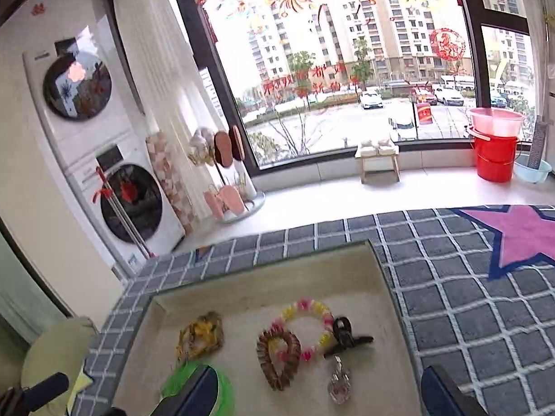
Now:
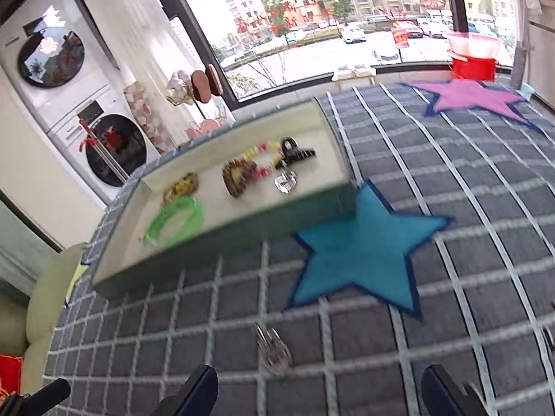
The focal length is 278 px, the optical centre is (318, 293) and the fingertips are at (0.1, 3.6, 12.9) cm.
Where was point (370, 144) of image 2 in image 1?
[434, 323]
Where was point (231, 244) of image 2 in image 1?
out of view
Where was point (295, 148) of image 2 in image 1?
[350, 333]
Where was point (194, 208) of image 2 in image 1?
[222, 387]
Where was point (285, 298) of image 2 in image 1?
out of view
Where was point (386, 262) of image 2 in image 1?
out of view
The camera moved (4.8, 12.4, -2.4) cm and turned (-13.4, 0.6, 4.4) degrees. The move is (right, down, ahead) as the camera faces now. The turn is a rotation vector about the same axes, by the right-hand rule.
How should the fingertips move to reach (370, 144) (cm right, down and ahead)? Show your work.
In image 1: (434, 323)
Lens distortion: too large to triangulate
Depth by eye ≈ 25.8 cm
Right of the camera ≈ 5.5 cm
Down from the camera ≈ -15.6 cm
Offset = (right, down, depth) − fingertips = (5.5, -15.6, 25.8) − (0.1, 3.6, 12.9) = (5.4, -19.2, 12.9) cm
Would the fingertips close on that exact spot? no
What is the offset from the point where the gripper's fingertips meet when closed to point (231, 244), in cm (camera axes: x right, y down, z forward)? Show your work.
In image 1: out of view, so can't triangulate
Depth by eye ≈ 21.7 cm
Right of the camera ≈ -7.1 cm
Down from the camera ≈ -4.0 cm
Offset = (right, down, depth) − fingertips = (-7.1, -4.0, 21.7) − (0.1, 3.6, 12.9) = (-7.2, -7.6, 8.8) cm
Would the fingertips close on that exact spot? no
